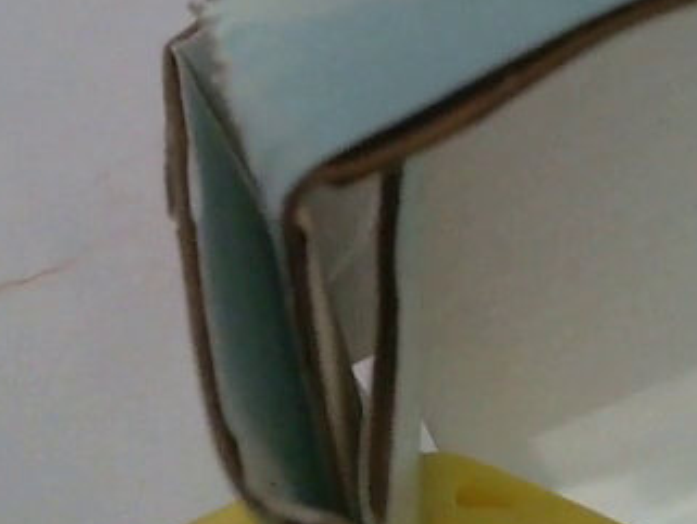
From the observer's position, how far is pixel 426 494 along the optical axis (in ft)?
0.271

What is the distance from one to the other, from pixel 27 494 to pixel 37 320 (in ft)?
0.132

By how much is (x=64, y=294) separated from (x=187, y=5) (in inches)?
4.45

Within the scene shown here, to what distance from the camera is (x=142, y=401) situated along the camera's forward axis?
0.180 metres

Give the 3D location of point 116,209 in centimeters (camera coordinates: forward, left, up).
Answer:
(21.3, 5.7, 1.3)

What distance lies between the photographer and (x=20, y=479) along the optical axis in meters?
0.170

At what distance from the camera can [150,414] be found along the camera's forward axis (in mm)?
178

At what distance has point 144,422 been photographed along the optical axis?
177 mm

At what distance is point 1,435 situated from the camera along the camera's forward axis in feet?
0.575

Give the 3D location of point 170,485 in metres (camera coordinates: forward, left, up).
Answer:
(0.169, 0.034, -0.042)

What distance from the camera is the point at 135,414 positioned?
17.8 cm

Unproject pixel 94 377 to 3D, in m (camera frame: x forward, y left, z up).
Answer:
(0.183, 0.053, -0.024)

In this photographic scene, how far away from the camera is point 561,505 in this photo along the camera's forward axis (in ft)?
0.262

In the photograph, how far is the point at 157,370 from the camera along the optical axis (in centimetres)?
18.4
